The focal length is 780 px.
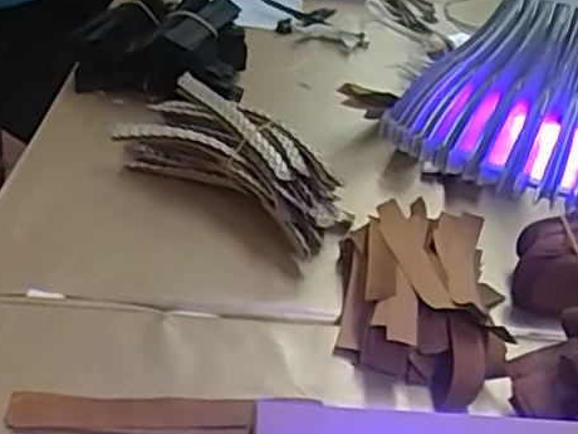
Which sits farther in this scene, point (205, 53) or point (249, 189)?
point (205, 53)

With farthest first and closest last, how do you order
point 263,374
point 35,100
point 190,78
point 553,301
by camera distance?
point 35,100 > point 190,78 > point 553,301 > point 263,374

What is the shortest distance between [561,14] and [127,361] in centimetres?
34.8

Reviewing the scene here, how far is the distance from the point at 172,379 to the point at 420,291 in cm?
15.6

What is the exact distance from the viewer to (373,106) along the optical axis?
2.155 ft

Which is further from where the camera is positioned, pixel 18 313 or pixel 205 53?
pixel 205 53

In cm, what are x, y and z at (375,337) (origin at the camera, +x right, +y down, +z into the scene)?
(5.1, 7.1, 46.5)

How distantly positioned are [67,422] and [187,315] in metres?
0.102

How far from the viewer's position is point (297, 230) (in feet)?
1.774

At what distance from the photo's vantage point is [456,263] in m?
0.532

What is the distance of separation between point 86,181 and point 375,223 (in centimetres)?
22.8

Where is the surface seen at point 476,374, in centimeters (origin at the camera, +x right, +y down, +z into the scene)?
(10.8, 9.0, 45.1)

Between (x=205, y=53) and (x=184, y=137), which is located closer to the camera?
(x=184, y=137)

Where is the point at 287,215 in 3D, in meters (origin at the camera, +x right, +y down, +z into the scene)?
(-0.001, -0.001, 0.544)

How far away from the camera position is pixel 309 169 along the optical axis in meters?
0.556

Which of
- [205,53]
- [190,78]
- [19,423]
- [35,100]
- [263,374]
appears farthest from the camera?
[35,100]

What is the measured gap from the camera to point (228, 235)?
56.8 centimetres

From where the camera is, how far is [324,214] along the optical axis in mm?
569

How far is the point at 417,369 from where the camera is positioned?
0.456 metres

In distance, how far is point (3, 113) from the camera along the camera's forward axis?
3.420 ft

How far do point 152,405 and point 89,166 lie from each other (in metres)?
0.257

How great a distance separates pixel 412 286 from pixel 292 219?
0.104m

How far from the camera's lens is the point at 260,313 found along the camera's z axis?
19.85 inches
